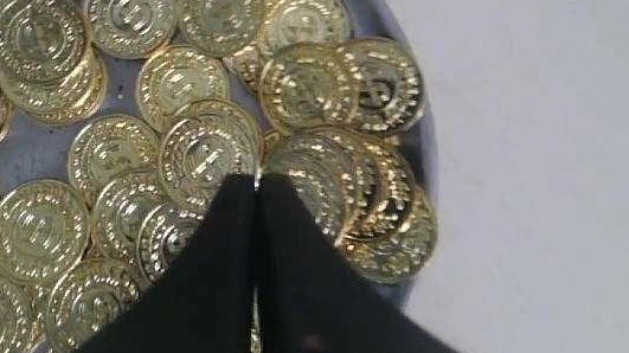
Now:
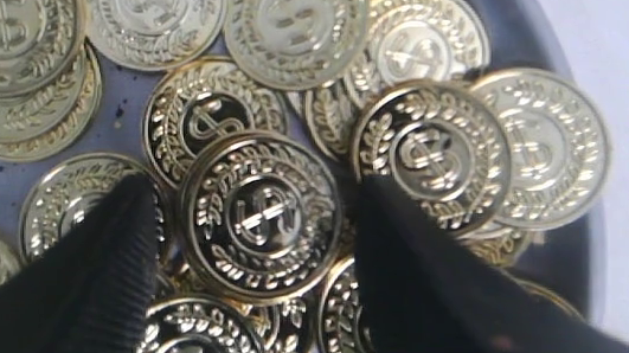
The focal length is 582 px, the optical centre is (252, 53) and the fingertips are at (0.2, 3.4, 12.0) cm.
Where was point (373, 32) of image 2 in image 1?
[272, 14]
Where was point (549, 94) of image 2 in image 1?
[386, 47]
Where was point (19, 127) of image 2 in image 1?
[59, 103]
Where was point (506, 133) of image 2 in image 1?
[357, 74]
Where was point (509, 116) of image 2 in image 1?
[362, 65]
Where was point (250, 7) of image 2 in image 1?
[193, 9]
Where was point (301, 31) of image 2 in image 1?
[226, 18]
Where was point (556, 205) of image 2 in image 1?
[393, 121]
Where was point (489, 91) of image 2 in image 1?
[349, 46]
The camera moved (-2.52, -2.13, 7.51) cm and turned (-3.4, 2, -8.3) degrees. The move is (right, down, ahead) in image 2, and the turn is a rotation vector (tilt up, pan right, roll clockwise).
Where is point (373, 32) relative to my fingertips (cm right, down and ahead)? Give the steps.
In image 1: (272, 14)
Lens distortion: small
Corrected for the turn = (272, 14) rotated by (3.4, -2, 8.3) degrees = (260, -19)
Shift in x = 260 - 373 = -113 px
Pixels from centre = 260 - 252 = 8 px
Depth = (focal length * move right - pixels from centre * move ahead) / shift = (582 * (-2.52) - 8 * 7.51) / (-113) = (-1466.64 - 60.08) / (-113) = -1526.72 / (-113) = 13.5 cm
Right of the camera = (x - centre x) * depth / focal length = (373 - 252) * 13.5 / 582 = 2.8 cm
Down from the camera = (y - centre y) * depth / focal length = (32 - 53) * 13.5 / 582 = -0.5 cm
From the fingertips = (right, down, depth) - fingertips = (2.8, -0.5, 13.5) - (0.2, 3.4, 12.0) = (2.6, -3.9, 1.5) cm
Would the fingertips close on that exact spot? no
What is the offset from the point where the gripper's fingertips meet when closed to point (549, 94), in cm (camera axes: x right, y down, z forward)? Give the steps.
In image 1: (386, 47)
Lens distortion: small
Corrected for the turn = (386, 47) rotated by (3.4, -2, 8.3) degrees = (367, 31)
Shift in x = 367 - 549 = -182 px
Pixels from centre = 367 - 252 = 115 px
Depth = (focal length * move right - pixels from centre * move ahead) / shift = (582 * (-2.52) - 115 * 7.51) / (-182) = (-1466.64 - 863.65) / (-182) = -2330.29 / (-182) = 12.8 cm
Right of the camera = (x - centre x) * depth / focal length = (549 - 252) * 12.8 / 582 = 6.5 cm
Down from the camera = (y - centre y) * depth / focal length = (94 - 53) * 12.8 / 582 = 0.9 cm
From the fingertips = (right, down, depth) - fingertips = (6.5, 0.9, 12.8) - (0.2, 3.4, 12.0) = (6.3, -2.5, 0.8) cm
Would the fingertips close on that exact spot? no
